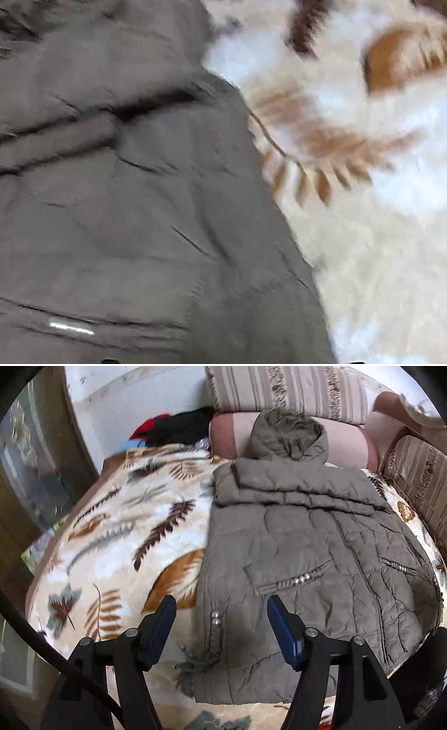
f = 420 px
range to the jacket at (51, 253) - 255 mm.
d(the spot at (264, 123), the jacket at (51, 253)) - 203 mm.
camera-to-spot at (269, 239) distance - 210 mm.
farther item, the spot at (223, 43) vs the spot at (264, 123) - The spot at (223, 43).
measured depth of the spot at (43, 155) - 333 mm.
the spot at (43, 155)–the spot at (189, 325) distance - 218 mm.
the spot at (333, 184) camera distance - 288 mm.
